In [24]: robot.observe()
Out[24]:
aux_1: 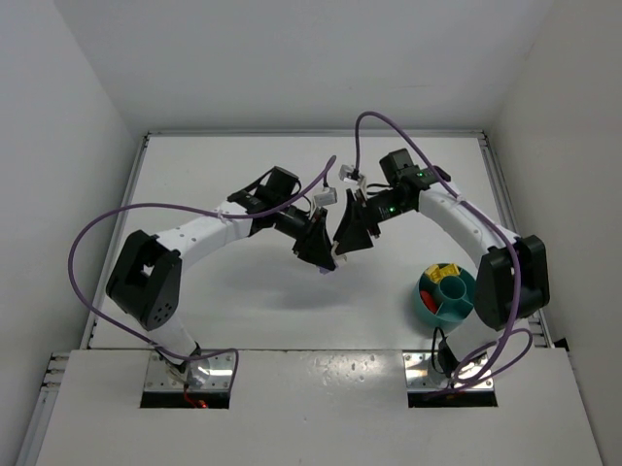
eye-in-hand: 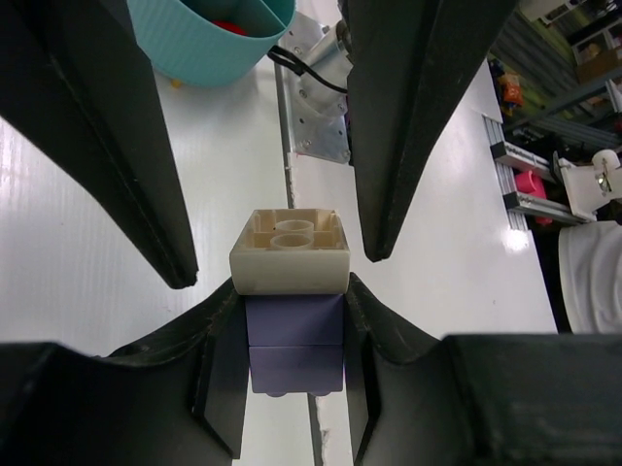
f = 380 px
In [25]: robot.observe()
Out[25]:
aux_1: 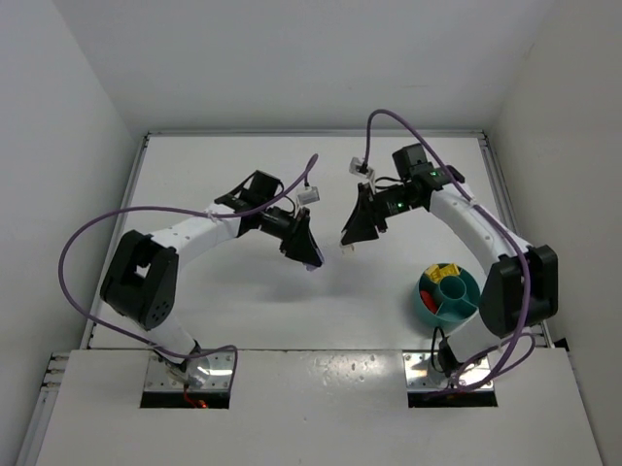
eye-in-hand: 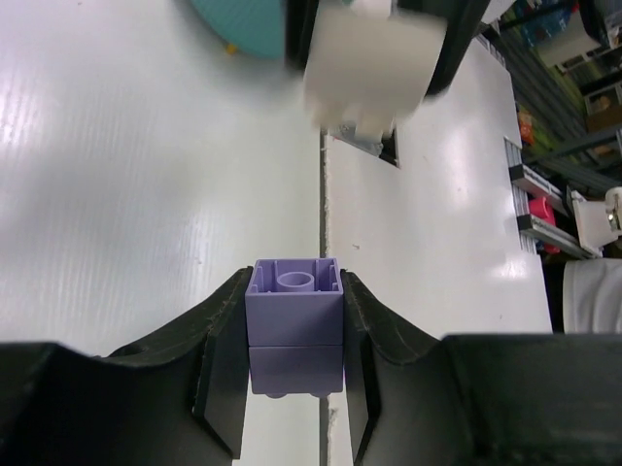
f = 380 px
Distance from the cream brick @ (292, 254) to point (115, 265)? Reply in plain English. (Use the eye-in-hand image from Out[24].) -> The cream brick @ (292, 254) lies at a distance from point (115, 265) of about 22.7 centimetres.
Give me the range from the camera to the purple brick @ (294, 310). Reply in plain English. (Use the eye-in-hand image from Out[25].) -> Measured from the camera, the purple brick @ (294, 310) is 12.3 centimetres away.
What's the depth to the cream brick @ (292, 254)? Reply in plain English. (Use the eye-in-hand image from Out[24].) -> Relative to the camera, the cream brick @ (292, 254) sits at a depth of 10.2 centimetres.
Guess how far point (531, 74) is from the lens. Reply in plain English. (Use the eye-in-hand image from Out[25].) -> Point (531, 74) sits 416.2 centimetres from the camera.
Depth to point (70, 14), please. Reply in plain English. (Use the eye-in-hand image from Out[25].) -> The estimated depth of point (70, 14) from the camera is 27.0 centimetres.
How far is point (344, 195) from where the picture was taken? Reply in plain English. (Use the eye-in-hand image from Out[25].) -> From where the picture was taken, point (344, 195) is about 41.8 centimetres away.
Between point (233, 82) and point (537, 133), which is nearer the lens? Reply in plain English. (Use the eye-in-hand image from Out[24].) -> Between point (537, 133) and point (233, 82), the one closer to the camera is point (233, 82).
